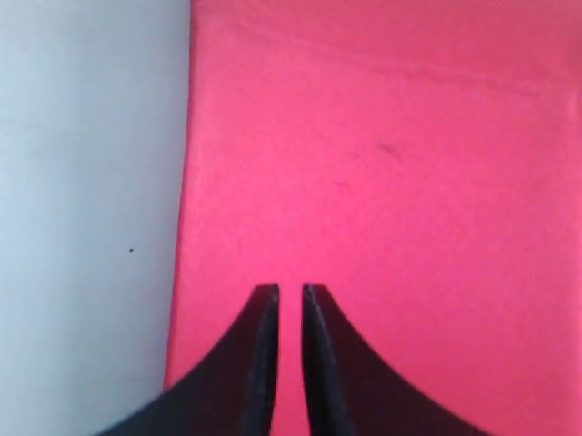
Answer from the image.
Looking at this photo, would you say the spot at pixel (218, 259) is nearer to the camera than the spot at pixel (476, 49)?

yes

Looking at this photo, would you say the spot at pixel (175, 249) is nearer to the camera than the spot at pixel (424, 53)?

yes

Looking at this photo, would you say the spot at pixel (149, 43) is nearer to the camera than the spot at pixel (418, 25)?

yes

